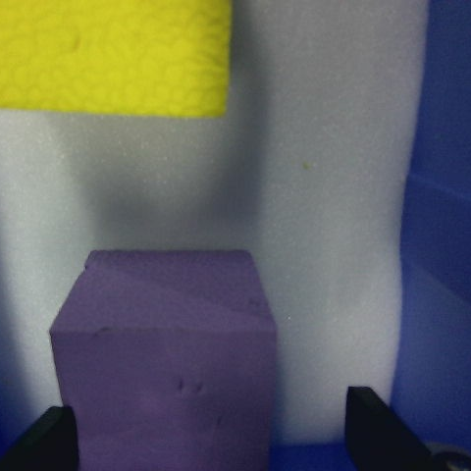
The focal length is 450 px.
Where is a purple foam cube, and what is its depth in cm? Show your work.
Position in the image: (166, 358)
Opposite edges: (54, 360), (276, 360)
Apparent span = 276 − 54 = 222 px
Actual span ≈ 6.2 cm
Distance from the camera = focal length × actual span / apparent span = 450 × 6.2 / 222 = 12.6 cm
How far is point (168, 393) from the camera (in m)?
0.129
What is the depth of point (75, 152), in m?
0.166
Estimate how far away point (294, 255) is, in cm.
17.6
